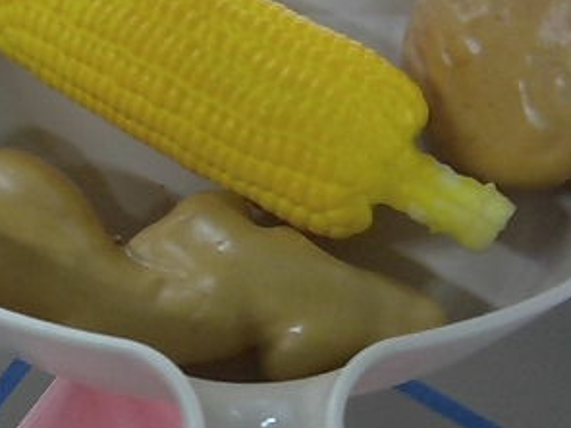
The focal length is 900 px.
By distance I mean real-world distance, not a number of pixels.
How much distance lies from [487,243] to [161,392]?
104 millimetres

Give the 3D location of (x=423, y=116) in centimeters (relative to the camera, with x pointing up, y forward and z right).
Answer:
(2.5, 23.8, 3.5)

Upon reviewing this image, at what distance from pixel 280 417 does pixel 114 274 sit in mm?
69

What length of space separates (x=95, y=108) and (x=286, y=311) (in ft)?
0.25

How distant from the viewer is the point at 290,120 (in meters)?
0.23

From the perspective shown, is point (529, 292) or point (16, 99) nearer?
point (529, 292)

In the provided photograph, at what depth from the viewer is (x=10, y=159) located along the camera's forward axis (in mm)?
226

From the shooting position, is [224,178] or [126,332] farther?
[224,178]

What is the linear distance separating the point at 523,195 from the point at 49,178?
0.13 meters

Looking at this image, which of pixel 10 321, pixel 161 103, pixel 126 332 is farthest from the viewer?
pixel 161 103

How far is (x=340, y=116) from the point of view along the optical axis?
0.23 metres

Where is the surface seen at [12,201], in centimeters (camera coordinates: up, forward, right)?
(0.3, 21.8, -6.7)

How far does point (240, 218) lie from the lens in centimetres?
22.9

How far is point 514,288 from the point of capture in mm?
238

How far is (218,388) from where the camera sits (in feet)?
0.56

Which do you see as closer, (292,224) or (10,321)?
(10,321)

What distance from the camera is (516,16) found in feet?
0.77

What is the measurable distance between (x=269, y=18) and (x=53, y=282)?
87 millimetres

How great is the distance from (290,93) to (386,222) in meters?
0.05

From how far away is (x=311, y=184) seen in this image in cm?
23.0

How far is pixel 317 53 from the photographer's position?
0.759 feet

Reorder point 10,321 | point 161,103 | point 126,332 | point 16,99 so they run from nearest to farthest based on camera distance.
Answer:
point 10,321, point 126,332, point 161,103, point 16,99

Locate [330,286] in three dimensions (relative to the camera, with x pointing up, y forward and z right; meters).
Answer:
(-0.018, 0.220, 0.011)
